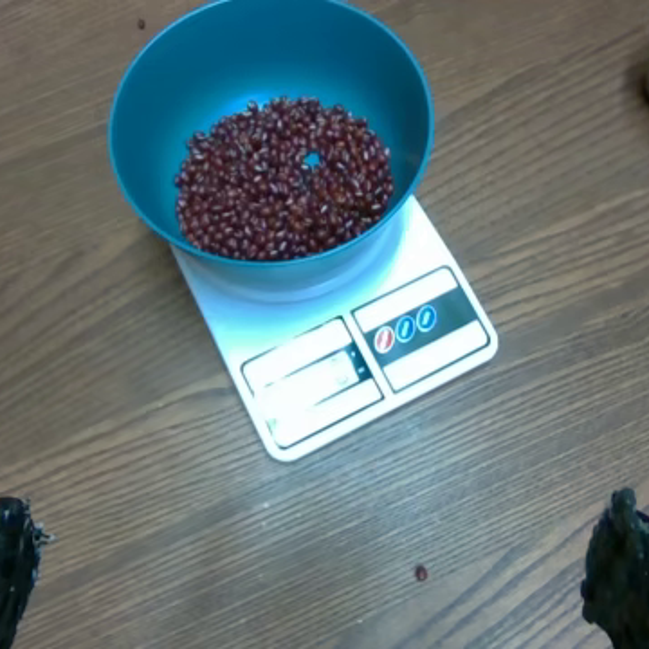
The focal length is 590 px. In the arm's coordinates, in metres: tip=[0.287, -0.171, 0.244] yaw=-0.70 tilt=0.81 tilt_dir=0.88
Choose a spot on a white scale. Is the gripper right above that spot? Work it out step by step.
White scale: at (338, 350)
Going straight down, the gripper lands at: (322, 540)
Offset right in the picture ≈ 0.009 m
Offset up in the picture ≈ 0.106 m
Picture right, in the arm's axes = (cos(yaw), sin(yaw)) = (cos(-0.70), sin(-0.70)) = (0.765, -0.644)
Picture up, in the arm's axes = (-sin(yaw), cos(yaw)) = (0.644, 0.765)
Move = offset right × picture right + offset up × picture up = 0.009 × (0.765, -0.644) + 0.106 × (0.644, 0.765) = (0.075, 0.075) m
Goal = tip + move = (0.287, -0.171) + (0.075, 0.075) = (0.362, -0.096) m
Length of the move = √(0.075² + 0.075²) = 0.106 m
Lined up (within 0.02 m)? 0.106 ≥ 0.02, so no
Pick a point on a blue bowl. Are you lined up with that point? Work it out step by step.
Blue bowl: at (260, 51)
Going straight down, the gripper lands at: (322, 540)
Offset right in the picture ≈ -0.037 m
Offset up in the picture ≈ 0.276 m
Picture right, in the arm's axes = (cos(yaw), sin(yaw)) = (cos(-0.70), sin(-0.70)) = (0.765, -0.644)
Picture up, in the arm's axes = (-sin(yaw), cos(yaw)) = (0.644, 0.765)
Move = offset right × picture right + offset up × picture up = -0.037 × (0.765, -0.644) + 0.276 × (0.644, 0.765) = (0.149, 0.235) m
Goal = tip + move = (0.287, -0.171) + (0.149, 0.235) = (0.436, 0.064) m
Length of the move = √(0.149² + 0.235²) = 0.278 m
Lined up (within 0.02 m)? 0.278 ≥ 0.02, so no
